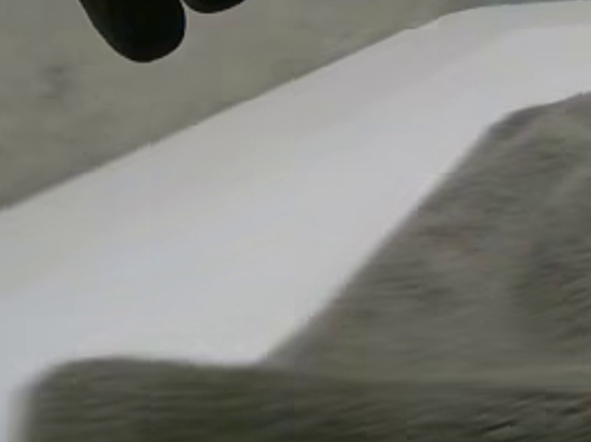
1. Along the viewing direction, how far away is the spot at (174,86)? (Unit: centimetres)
72.7 cm
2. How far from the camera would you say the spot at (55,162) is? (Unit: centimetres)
67.3 cm
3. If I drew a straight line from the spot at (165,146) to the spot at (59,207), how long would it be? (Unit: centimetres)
10.8 cm
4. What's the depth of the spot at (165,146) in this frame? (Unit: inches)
27.7 in
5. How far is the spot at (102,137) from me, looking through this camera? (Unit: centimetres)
69.3 cm
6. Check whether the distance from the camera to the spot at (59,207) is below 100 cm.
Yes
